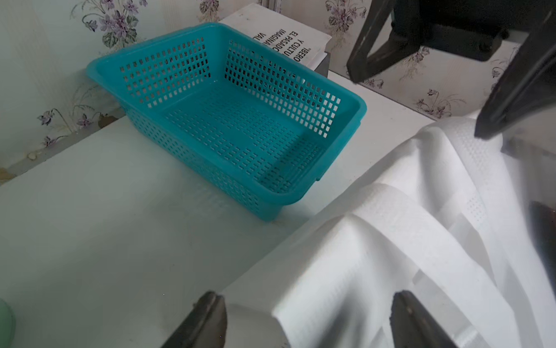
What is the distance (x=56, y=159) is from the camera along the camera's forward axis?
0.435 metres

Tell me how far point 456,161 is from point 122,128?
0.492 metres

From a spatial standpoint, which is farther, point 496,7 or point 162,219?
point 162,219

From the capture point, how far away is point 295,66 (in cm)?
49.4

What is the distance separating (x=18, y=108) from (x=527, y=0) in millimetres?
564

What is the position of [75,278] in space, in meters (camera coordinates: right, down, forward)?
(-0.216, 0.103, 0.346)

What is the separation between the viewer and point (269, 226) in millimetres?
411

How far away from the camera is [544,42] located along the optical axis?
0.101m

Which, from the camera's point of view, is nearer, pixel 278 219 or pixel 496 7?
pixel 496 7

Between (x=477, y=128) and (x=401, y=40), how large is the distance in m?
0.091

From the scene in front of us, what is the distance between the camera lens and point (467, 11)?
0.507ft

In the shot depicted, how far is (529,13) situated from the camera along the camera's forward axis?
13.1 cm

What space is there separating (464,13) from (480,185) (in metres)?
0.102

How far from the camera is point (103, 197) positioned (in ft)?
1.336

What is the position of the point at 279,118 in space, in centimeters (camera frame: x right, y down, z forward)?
(0.6, -10.4, 54.9)

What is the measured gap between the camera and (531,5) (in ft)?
0.420
